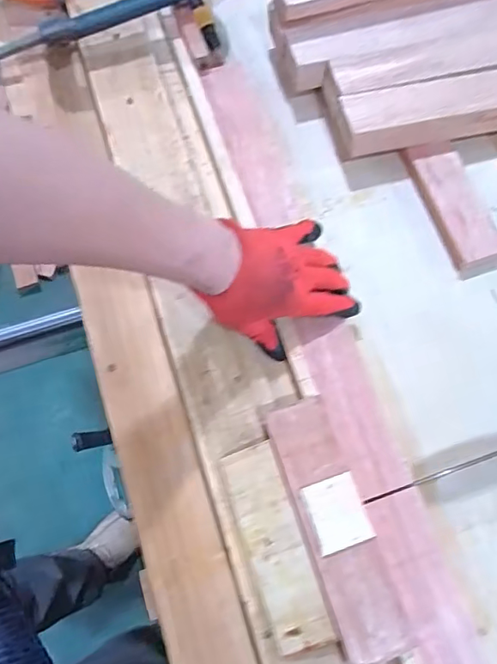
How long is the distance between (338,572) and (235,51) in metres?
0.668

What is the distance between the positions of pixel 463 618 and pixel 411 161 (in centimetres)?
49.8

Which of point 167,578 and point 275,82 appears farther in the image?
point 275,82

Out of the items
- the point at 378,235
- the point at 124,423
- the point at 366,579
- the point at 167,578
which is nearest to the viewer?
the point at 366,579

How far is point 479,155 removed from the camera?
64.2 centimetres

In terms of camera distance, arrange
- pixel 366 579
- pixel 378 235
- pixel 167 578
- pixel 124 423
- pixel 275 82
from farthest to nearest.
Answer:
pixel 275 82 > pixel 378 235 > pixel 124 423 > pixel 167 578 > pixel 366 579

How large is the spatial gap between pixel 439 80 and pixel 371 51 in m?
0.090

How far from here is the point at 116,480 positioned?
72.0cm

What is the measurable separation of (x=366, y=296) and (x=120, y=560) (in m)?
0.913

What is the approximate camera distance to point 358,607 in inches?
15.77

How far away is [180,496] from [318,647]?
0.191 meters

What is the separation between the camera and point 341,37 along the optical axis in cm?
64.6

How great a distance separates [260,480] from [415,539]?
0.150 m

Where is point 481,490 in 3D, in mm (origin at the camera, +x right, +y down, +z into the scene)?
(232, 159, 489)

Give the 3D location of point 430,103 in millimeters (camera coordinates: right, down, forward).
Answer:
(212, -264, 605)

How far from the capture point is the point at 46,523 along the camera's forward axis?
4.177 feet

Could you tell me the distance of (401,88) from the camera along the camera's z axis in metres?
0.619

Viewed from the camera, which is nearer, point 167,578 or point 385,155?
point 167,578

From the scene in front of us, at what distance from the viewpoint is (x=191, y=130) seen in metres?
0.650

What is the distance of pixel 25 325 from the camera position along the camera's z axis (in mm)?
687

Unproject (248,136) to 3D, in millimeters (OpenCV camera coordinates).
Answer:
(1, -228, 625)

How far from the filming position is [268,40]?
0.716 metres
